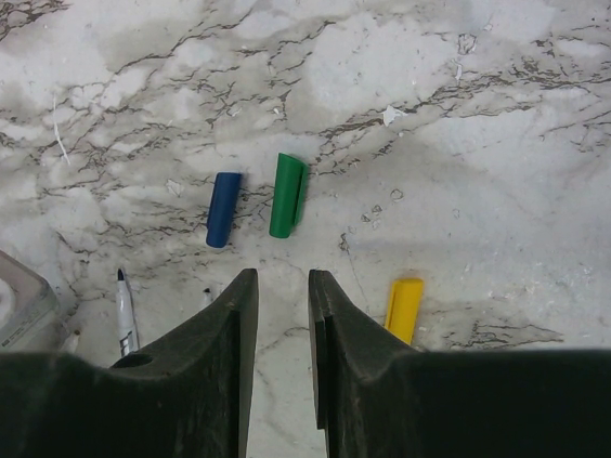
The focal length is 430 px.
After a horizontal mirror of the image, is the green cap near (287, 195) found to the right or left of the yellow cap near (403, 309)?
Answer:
right
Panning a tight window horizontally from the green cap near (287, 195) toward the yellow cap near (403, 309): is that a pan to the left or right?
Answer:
right
